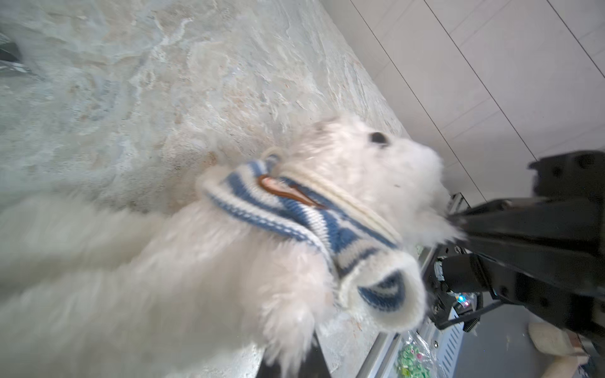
What distance separates the spot at [319, 161] from the camera? No need to be exact.

Roughly 13 centimeters.

In this picture, how far from the camera is the blue-and-white striped knit shirt @ [295, 216]? No need to be exact.

Roughly 11 centimeters.

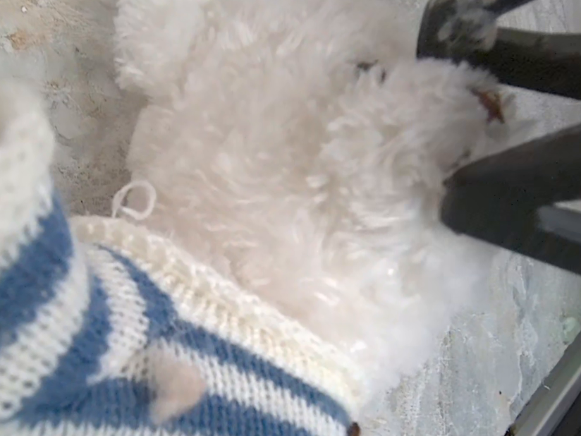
What distance separates the spot at [95, 425] from the camera? No need to be exact.

Roughly 7 centimeters.

In this picture, how far from the camera is the spot at [264, 226]? No need to be exact.

Roughly 11 centimeters.

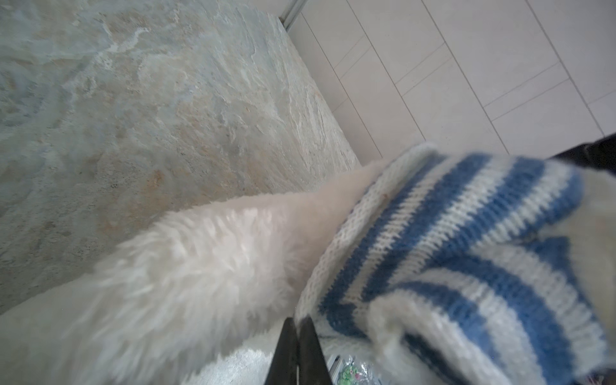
What distance separates the striped shirt @ [466, 233] from the camera? No need to be exact.

Roughly 7 centimeters.

In this picture, how far from the camera is the spot at [290, 18]? No need to be exact.

Roughly 70 centimeters.

